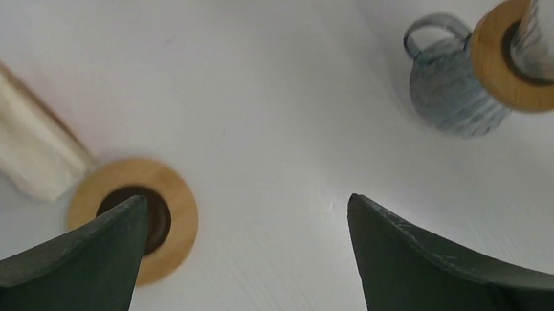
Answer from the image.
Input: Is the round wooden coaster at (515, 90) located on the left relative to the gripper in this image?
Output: no
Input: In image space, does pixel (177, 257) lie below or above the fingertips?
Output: In the photo, pixel (177, 257) is below the fingertips.
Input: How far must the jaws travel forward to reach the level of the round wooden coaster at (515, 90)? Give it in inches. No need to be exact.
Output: The round wooden coaster at (515, 90): 6 inches.
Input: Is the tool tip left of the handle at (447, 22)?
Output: yes
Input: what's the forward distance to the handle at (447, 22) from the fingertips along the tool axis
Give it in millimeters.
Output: Around 222 millimeters forward.
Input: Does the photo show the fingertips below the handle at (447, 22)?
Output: Yes.
